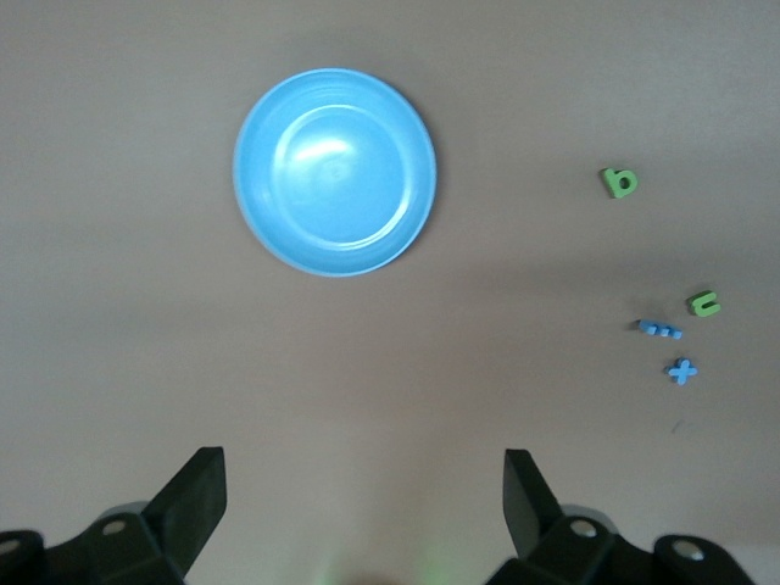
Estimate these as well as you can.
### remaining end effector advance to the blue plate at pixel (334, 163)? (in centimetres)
33.1 cm.

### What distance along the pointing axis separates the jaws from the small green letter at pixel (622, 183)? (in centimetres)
32.2 cm.

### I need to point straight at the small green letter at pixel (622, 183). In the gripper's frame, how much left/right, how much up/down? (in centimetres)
Right: 23.9 cm, up: 14.9 cm.

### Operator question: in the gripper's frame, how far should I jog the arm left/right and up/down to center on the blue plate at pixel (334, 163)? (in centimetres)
Left: 5.1 cm, up: 17.0 cm.

